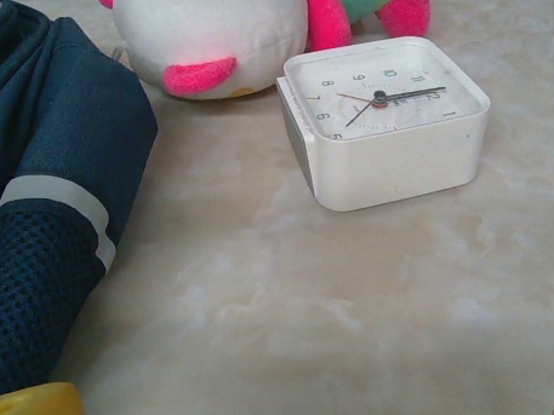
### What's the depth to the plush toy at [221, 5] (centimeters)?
Its depth is about 25.4 cm.

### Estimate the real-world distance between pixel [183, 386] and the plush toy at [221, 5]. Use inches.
About 7.4 in apart.

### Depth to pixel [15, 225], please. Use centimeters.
Somewhere near 16.4 cm.

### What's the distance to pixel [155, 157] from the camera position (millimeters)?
Roughly 271 mm.

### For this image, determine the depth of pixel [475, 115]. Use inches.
8.1 in from the camera.

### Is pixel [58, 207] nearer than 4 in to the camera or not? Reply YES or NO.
NO

